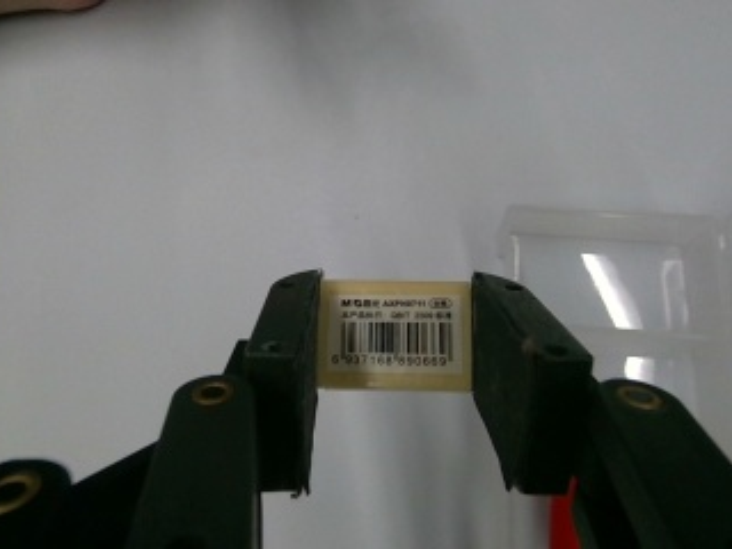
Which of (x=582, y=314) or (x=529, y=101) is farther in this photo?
(x=529, y=101)

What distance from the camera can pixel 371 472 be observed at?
169 mm

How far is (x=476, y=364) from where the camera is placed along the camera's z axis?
86mm

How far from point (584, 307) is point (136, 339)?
0.17 m

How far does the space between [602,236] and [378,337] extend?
142 mm

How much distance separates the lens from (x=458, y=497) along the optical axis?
166 mm

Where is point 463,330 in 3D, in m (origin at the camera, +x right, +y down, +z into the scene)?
(0.017, 0.010, 0.086)

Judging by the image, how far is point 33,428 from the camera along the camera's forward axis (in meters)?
0.18

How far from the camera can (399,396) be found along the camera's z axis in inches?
6.96

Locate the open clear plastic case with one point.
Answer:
(648, 287)

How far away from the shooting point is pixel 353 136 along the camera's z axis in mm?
213

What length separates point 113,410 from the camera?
0.587 ft

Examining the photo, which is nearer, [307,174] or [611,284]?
[611,284]

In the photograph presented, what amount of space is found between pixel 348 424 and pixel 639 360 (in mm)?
105

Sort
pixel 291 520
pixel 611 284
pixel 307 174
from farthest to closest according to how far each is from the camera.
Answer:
pixel 307 174, pixel 611 284, pixel 291 520

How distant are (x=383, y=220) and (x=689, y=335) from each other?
118 mm

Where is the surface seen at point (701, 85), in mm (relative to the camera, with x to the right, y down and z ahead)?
(141, -80, 214)

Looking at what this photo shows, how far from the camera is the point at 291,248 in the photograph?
197 millimetres
